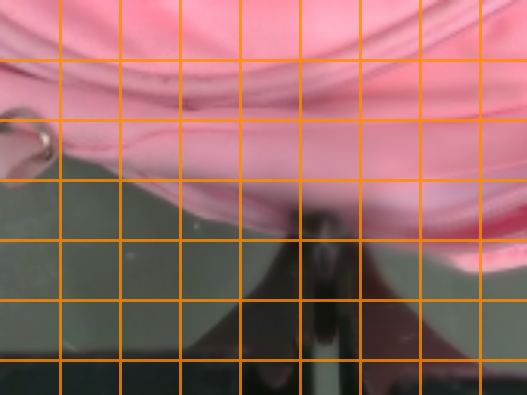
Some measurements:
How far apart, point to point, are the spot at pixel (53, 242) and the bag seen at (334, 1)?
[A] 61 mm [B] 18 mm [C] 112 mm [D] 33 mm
C
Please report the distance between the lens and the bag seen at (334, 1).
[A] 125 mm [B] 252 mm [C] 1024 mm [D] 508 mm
A
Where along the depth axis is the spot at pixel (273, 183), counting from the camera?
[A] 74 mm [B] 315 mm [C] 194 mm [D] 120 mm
D
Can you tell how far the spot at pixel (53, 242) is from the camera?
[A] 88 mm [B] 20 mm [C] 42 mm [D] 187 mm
D
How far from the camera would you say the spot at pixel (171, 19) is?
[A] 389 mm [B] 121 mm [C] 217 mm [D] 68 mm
B
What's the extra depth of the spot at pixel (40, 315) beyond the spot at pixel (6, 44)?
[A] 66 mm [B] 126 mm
A
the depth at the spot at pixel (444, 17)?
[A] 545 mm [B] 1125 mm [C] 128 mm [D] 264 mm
C
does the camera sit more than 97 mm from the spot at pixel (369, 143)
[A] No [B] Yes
B
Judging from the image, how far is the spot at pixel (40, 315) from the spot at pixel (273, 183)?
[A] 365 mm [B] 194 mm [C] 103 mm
C
